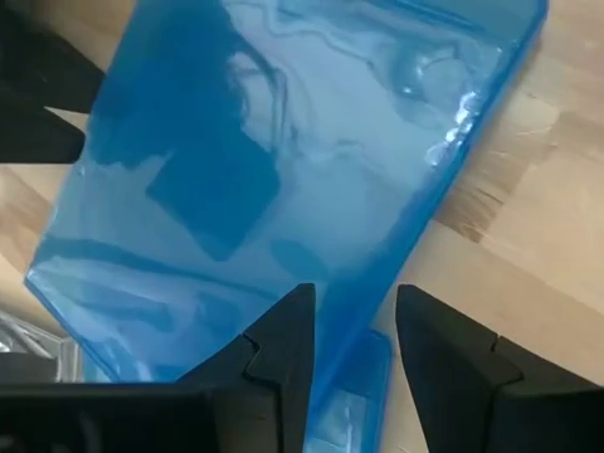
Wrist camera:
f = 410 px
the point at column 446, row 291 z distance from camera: 13 centimeters
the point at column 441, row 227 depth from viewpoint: 13 centimeters
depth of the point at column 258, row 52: 15 centimeters
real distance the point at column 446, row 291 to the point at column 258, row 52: 10 centimeters
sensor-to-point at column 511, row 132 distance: 12 centimeters
